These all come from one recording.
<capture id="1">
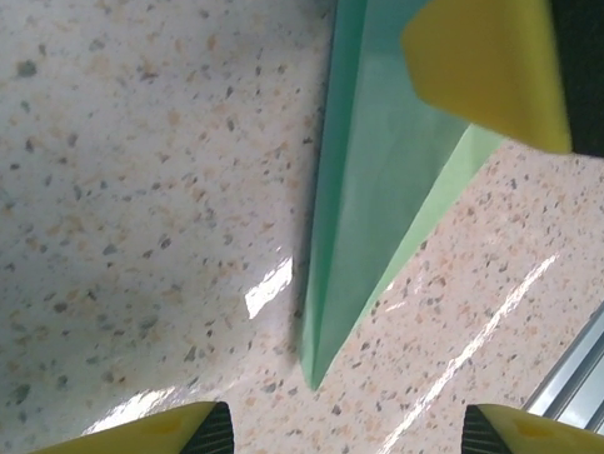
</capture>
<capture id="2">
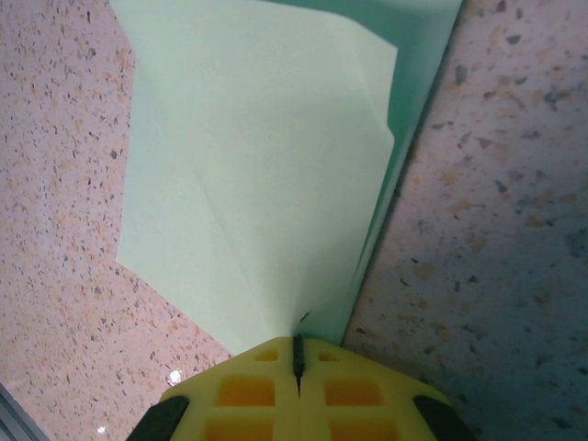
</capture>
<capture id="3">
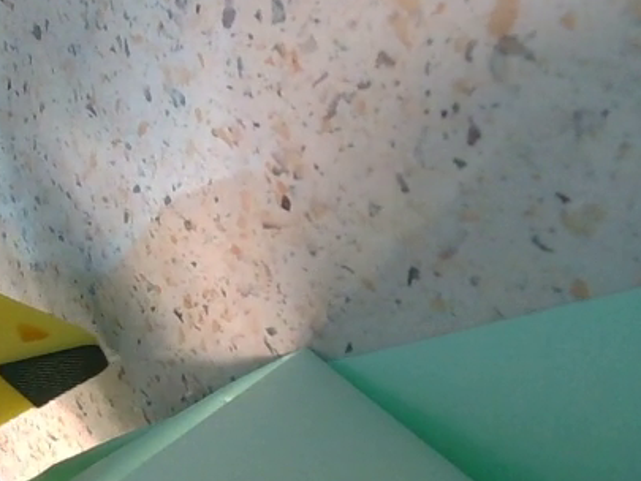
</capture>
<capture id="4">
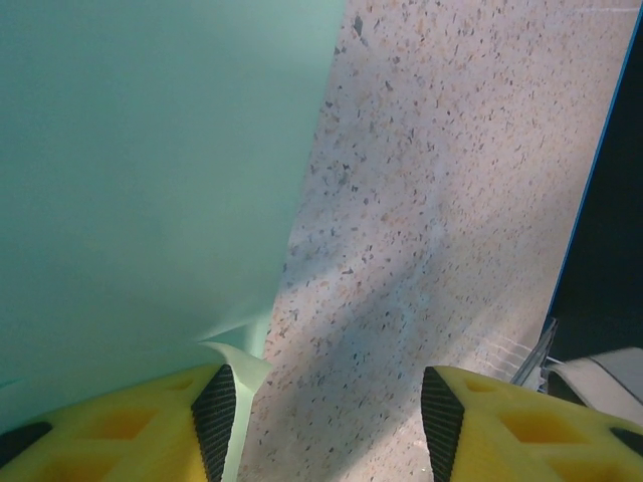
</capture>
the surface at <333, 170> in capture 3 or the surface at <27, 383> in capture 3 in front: The surface at <333, 170> in capture 3
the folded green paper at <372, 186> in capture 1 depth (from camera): 13.9cm
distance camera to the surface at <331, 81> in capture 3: 7.7cm
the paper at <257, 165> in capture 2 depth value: 9.1cm
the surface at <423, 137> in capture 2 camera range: 6.9cm
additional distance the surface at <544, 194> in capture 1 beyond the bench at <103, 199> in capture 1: 6.9cm
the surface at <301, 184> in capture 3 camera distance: 8.5cm
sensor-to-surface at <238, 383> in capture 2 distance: 7.0cm
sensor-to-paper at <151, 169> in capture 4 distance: 6.8cm
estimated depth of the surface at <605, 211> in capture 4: 46.6cm
